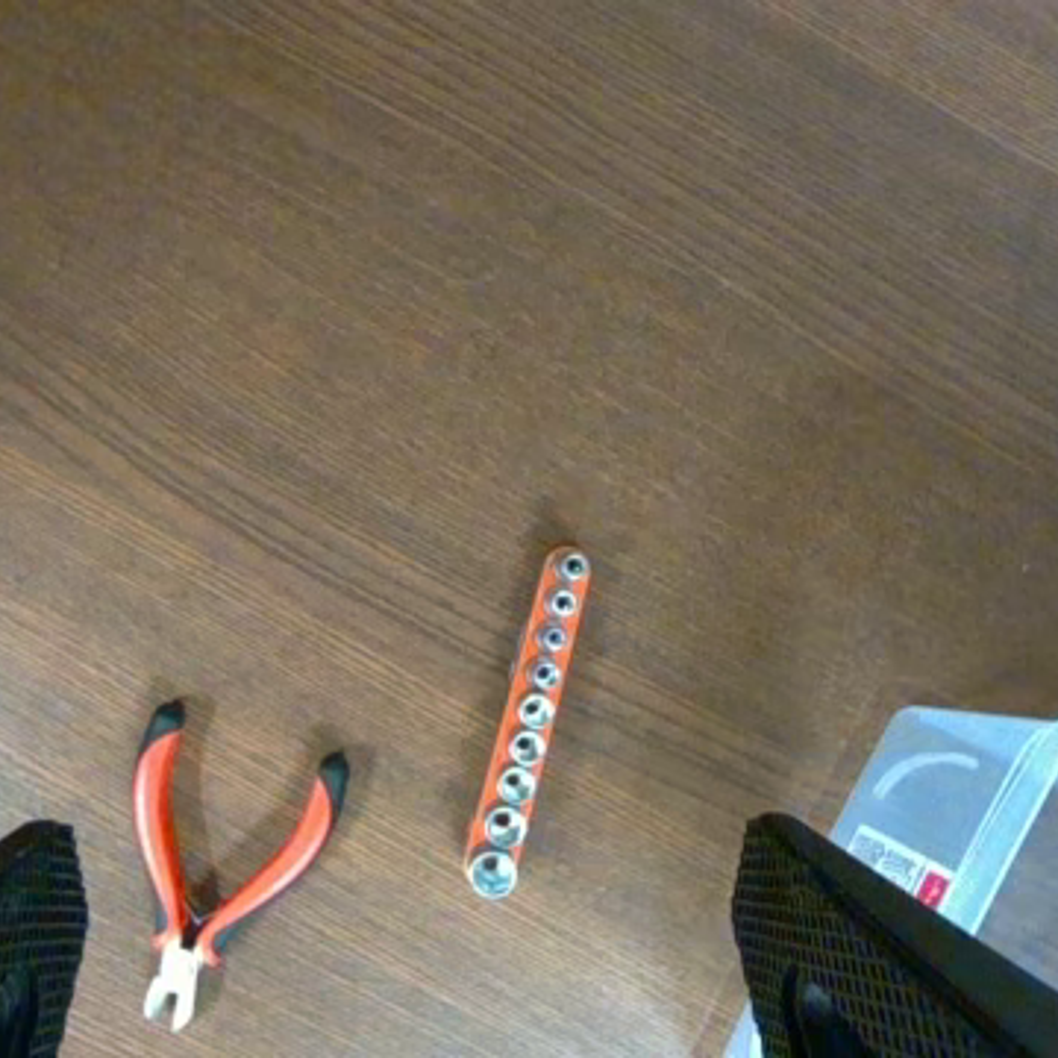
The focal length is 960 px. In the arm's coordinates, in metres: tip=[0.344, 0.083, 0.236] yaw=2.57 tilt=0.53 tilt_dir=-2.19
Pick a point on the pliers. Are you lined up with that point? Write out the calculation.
Pliers: pixel (189, 936)
Spot straight below the gripper: (398, 674)
Offset right in the image ≈ -0.071 m
Offset up in the image ≈ -0.089 m
Image right, in the arm's axes = (cos(yaw), sin(yaw)) = (cos(2.57), sin(2.57)) = (-0.841, 0.541)
Image up, in the arm's axes = (-sin(yaw), cos(yaw)) = (-0.541, -0.841)
Move = offset right · image right + offset up · image up = -0.071 · (-0.841, 0.541) + (-0.089) · (-0.541, -0.841) = (0.108, 0.036) m
Goal = tip + move = (0.344, 0.083) + (0.108, 0.036) = (0.452, 0.119) m
Distance to move = √(0.108² + 0.036²) = 0.114 m
Lined up (within 0.02 m)? 0.114 ≥ 0.02, so no
